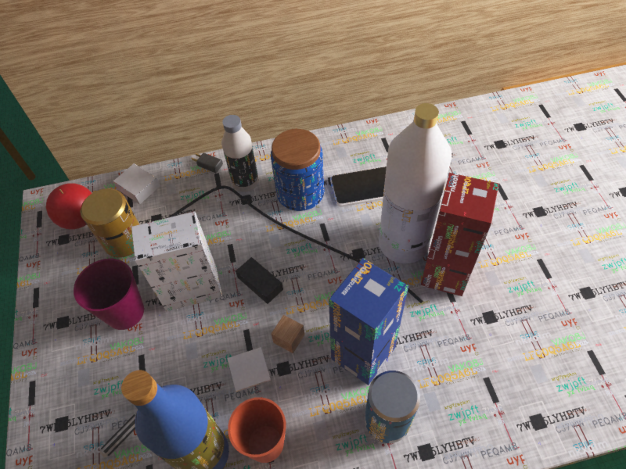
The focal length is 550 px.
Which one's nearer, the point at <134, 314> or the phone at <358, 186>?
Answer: the point at <134, 314>
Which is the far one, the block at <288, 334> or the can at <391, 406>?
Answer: It's the block.
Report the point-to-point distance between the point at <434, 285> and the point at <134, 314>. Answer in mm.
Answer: I'd say 485mm.
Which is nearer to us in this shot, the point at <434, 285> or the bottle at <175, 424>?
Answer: The nearer one is the bottle at <175, 424>.
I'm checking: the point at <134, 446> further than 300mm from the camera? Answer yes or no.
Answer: Yes
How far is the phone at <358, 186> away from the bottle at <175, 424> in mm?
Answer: Just about 572mm.
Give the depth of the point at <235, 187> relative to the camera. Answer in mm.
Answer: 1038mm from the camera.
